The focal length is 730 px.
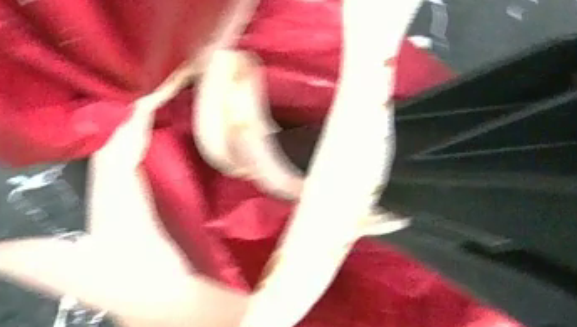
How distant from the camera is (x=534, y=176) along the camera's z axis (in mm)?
165

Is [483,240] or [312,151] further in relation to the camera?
[312,151]

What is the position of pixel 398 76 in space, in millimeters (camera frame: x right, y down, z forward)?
(30, -24, 225)

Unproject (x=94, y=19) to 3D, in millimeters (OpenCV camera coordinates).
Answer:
(-43, -32, 160)

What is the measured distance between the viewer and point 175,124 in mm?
196

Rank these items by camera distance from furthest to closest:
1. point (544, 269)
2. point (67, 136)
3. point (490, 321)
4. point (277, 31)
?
point (490, 321)
point (277, 31)
point (67, 136)
point (544, 269)

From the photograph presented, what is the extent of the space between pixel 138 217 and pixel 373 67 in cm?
7.3

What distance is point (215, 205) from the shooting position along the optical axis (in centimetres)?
22.0

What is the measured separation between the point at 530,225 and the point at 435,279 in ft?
0.365

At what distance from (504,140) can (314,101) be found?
0.174ft

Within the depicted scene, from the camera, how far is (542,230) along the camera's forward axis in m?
0.151

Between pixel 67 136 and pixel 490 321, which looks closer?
pixel 67 136

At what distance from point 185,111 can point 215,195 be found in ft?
0.107

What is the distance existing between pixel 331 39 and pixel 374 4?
6.1cm

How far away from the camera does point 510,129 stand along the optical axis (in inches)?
6.86

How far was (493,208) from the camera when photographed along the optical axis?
15.7cm

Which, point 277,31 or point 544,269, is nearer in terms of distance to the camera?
point 544,269

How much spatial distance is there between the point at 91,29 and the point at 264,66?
0.188ft

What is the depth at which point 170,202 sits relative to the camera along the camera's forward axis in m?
0.195

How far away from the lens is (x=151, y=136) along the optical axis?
0.193 meters

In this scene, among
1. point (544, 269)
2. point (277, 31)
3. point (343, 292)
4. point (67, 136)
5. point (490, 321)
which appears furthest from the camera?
point (490, 321)

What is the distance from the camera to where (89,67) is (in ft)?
0.579

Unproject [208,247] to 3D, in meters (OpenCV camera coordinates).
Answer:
(-0.022, 0.023, 0.197)
